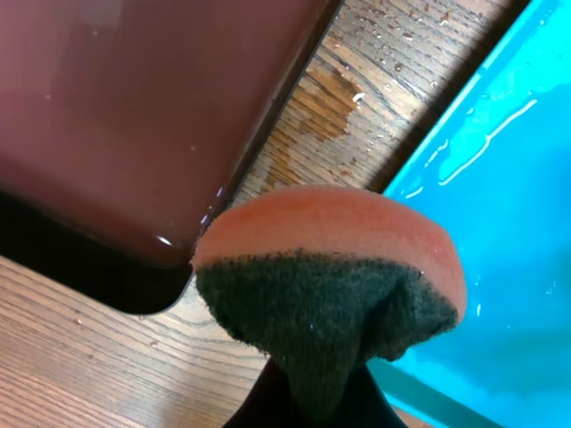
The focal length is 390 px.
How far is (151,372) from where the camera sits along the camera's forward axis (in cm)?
26.2

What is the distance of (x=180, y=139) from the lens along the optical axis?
0.199m

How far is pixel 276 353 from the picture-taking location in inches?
2.64

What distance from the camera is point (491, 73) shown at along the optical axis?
17.4cm

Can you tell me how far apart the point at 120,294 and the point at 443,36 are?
7.85 inches

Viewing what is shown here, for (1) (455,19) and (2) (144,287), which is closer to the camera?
(1) (455,19)

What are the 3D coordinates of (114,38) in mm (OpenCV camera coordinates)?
(-79, -81, 184)

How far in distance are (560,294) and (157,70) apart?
0.821 feet

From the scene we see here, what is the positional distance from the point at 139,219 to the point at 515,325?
227 millimetres

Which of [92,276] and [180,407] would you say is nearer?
[92,276]

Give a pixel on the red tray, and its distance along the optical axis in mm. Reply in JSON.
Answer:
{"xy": [112, 96], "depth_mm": 194}

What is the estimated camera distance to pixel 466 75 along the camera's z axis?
179mm

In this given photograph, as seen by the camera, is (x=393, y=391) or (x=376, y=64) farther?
(x=393, y=391)

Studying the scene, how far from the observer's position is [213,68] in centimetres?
18.5

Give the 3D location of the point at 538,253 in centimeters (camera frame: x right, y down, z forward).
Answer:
(14.1, 2.2, 20.5)

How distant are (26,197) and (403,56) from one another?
0.207 meters

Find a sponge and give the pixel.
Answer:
[332, 279]

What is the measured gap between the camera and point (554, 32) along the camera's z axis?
166 millimetres

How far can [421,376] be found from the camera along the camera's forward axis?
243 mm
